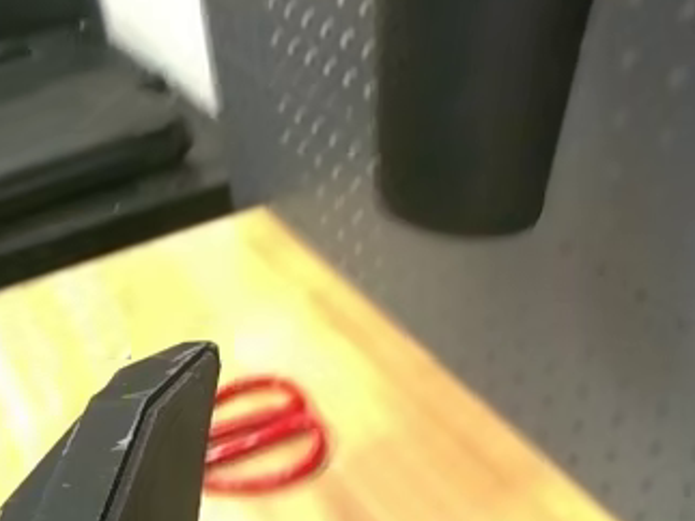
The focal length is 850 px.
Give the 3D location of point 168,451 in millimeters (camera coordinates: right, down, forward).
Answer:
(-22, 23, 104)

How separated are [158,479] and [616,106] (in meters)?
0.292

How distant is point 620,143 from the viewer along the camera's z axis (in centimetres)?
34.9

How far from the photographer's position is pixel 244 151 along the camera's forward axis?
0.728 metres

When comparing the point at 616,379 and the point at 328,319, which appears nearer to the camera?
the point at 616,379

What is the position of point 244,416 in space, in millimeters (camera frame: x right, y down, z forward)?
(-62, 95, 515)

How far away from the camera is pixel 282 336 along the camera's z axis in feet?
1.911

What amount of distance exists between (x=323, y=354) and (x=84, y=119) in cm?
61.4

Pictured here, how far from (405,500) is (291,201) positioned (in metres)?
0.293

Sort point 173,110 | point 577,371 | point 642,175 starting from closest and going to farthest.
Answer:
point 642,175
point 577,371
point 173,110

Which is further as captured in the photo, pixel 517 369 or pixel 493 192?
pixel 517 369

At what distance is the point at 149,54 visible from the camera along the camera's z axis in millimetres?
1359

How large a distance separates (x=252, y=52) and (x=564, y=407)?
36.1 centimetres

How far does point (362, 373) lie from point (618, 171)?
0.244 m

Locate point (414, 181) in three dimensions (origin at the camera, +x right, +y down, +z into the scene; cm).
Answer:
(2.3, -2.6, 28.9)

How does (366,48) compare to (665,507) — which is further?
(366,48)

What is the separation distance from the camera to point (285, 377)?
1.788 ft

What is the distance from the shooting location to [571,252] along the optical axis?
39.8 centimetres

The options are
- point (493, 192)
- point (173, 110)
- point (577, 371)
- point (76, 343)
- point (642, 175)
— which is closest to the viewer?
point (493, 192)

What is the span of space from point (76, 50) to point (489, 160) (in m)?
1.263

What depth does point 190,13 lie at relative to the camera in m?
1.149

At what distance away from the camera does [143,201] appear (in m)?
1.004

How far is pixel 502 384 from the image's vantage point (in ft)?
1.598
